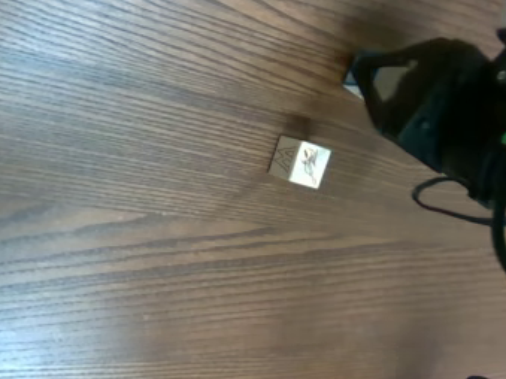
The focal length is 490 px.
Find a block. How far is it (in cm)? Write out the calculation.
Pixel: (299, 164)
Edge pixels: (274, 153), (324, 170)
Size in the image = sqrt((324 - 274)^2 + (170 - 153)^2) = 53 px
Real size: about 4.0 cm
Depth = focal length * real size / size in the image = 490 * 4.0 / 53 = 37.0 cm
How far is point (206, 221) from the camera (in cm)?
37.1
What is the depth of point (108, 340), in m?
0.367
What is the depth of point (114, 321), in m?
0.363
